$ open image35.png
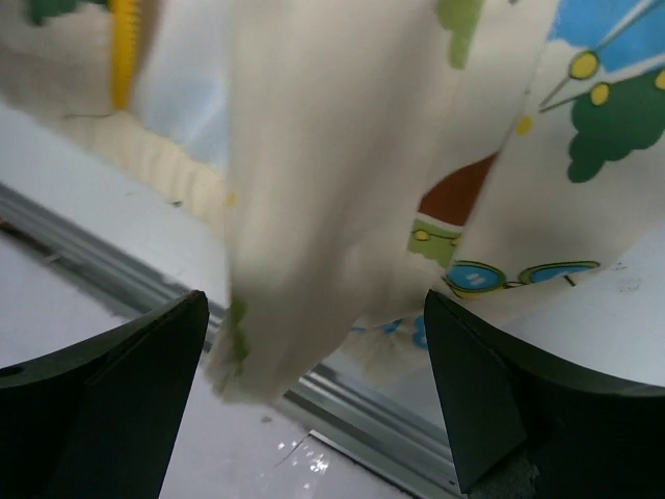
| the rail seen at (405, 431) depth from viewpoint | 196 mm. |
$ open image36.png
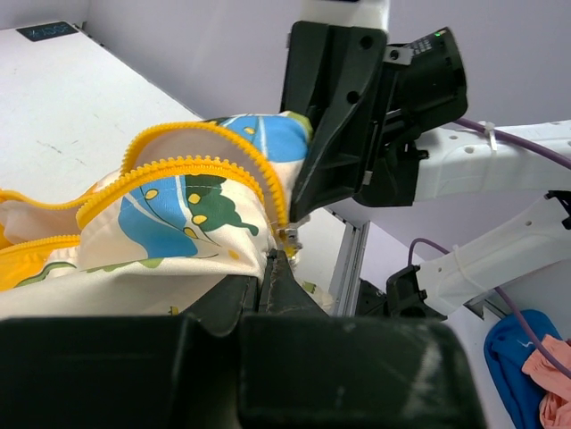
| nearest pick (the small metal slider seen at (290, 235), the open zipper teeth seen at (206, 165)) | The open zipper teeth. |
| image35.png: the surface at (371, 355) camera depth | 178 mm. |
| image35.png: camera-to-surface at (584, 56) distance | 103 mm. |
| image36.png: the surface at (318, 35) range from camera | 207 mm. |
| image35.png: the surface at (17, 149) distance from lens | 213 mm. |
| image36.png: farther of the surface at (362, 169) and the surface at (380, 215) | The surface at (380, 215). |
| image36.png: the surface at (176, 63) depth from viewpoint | 729 mm. |
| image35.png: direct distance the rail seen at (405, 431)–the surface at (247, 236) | 128 mm. |
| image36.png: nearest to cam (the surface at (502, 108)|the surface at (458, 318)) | The surface at (502, 108). |
